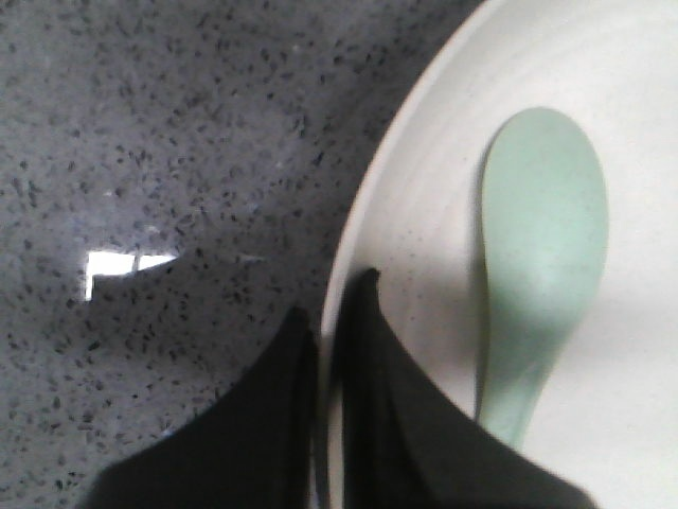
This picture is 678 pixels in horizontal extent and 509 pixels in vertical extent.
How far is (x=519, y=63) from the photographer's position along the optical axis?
140 mm

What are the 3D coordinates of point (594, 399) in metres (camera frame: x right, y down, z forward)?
(0.080, 0.053, 0.165)

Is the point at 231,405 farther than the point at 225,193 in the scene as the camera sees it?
No

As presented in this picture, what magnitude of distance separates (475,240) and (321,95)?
6.1cm

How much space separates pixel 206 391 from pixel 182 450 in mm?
86

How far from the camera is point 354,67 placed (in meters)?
0.14

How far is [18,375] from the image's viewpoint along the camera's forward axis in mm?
140

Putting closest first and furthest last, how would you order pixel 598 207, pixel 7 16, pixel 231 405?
pixel 231 405
pixel 7 16
pixel 598 207

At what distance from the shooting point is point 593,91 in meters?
0.15

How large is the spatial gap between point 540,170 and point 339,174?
5.8 centimetres

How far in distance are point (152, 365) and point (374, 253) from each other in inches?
2.71

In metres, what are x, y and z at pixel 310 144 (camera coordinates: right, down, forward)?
(-0.008, -0.024, 0.144)

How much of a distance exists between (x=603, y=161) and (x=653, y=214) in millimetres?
23

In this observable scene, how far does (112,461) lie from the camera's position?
14.6 centimetres

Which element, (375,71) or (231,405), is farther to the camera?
(375,71)

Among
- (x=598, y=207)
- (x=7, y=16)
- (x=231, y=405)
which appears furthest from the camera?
(x=598, y=207)

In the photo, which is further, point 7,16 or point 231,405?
point 7,16

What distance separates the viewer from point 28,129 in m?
0.13

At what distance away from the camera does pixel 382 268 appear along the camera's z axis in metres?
0.14

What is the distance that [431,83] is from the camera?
130 mm

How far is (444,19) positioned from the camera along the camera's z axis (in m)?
0.14

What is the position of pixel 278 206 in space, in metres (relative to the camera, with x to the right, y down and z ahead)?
(-0.017, -0.007, 0.144)

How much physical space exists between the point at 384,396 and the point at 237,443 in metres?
0.03
